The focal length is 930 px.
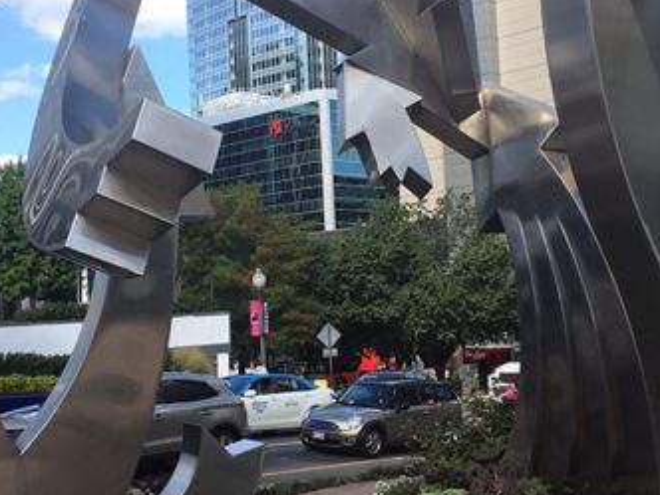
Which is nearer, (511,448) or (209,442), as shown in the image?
(209,442)

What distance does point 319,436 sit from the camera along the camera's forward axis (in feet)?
53.4

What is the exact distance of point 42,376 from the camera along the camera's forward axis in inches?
895

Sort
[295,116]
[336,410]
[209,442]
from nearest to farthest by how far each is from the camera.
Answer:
[209,442], [336,410], [295,116]

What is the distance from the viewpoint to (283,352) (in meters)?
40.4

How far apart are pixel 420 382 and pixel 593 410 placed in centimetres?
883

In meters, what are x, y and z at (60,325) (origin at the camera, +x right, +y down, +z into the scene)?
(-7.58, 2.19, 26.14)

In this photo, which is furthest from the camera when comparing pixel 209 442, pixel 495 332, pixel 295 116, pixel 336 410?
pixel 295 116

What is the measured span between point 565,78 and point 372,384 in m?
12.6

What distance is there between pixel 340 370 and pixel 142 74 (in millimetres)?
33769

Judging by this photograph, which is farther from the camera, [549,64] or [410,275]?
[410,275]

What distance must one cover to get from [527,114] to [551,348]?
7.14 ft

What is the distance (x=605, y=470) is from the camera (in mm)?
8378

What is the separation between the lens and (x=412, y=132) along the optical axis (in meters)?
8.01

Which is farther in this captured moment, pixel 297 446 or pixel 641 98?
pixel 297 446

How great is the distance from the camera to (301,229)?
39.6m

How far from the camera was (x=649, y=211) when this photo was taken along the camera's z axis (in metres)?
4.98

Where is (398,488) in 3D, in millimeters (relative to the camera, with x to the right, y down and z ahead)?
(746, 2618, 10051)

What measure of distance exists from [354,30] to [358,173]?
7069 centimetres

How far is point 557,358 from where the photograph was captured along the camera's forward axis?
8.52 meters

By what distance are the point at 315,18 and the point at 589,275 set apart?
338 centimetres

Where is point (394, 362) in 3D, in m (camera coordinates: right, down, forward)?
(2.78, 4.96, 39.80)

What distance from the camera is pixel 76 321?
1046 inches
